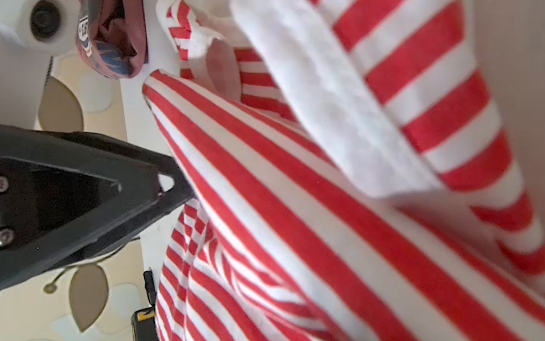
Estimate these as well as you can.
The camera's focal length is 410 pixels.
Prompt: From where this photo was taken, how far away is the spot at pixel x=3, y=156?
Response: about 215 mm

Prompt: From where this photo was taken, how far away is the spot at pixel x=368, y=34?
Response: about 56 mm

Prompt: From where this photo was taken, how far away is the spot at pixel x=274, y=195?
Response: about 84 mm

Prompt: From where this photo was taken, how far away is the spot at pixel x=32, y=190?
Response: about 228 mm

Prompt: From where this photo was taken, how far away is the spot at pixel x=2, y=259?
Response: about 215 mm

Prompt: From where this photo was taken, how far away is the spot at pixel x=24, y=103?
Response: about 258 mm

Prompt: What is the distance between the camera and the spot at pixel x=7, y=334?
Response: about 729 mm

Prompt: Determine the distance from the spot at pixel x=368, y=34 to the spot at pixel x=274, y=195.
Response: about 38 mm

